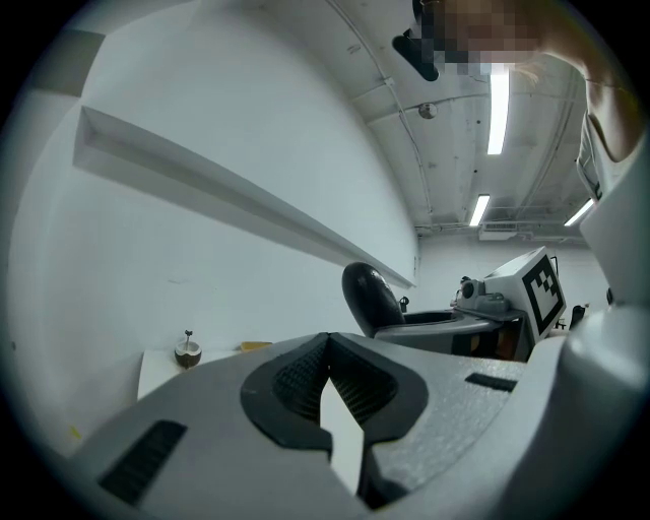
1. Along the viewing direction, how far away is pixel [279, 128], in m?
0.666 m
2. Along the viewing direction, how far away is pixel [305, 155], in m?
0.819 m
3. Along the viewing direction, how far away is the eggplant near [367, 298], in m?
0.131 m
4. Along the viewing direction, how far away is pixel [311, 238], in m?
1.075 m
